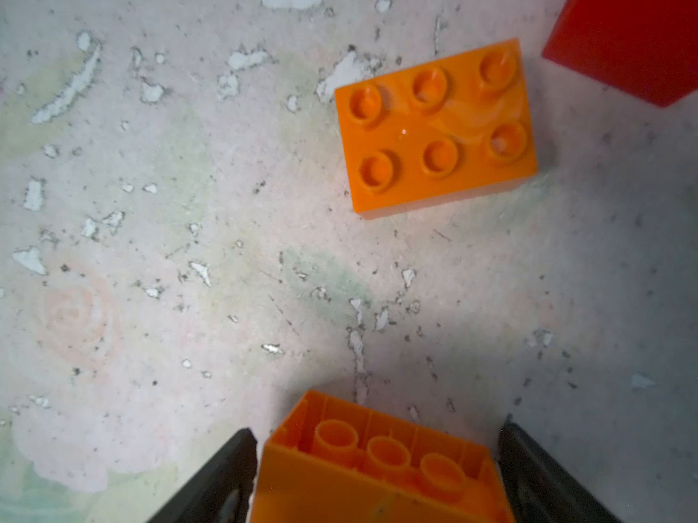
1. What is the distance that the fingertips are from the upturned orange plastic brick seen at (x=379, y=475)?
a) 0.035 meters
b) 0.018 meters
b
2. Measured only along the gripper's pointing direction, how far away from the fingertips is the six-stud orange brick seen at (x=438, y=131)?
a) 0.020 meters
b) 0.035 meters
a
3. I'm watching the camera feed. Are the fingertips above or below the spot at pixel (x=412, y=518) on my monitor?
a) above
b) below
a
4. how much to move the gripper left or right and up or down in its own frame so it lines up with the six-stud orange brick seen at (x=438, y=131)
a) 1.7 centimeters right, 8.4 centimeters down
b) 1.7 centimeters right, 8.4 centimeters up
b
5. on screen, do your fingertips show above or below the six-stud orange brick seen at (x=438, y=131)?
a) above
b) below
b
